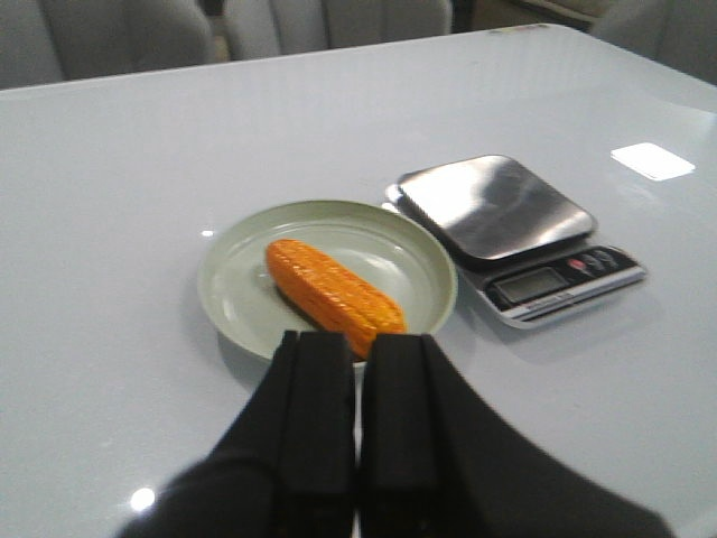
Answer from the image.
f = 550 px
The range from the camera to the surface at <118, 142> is 63.6 centimeters.
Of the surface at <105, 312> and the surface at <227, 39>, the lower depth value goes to the surface at <105, 312>.
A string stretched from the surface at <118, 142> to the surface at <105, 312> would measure 28.5 centimeters.
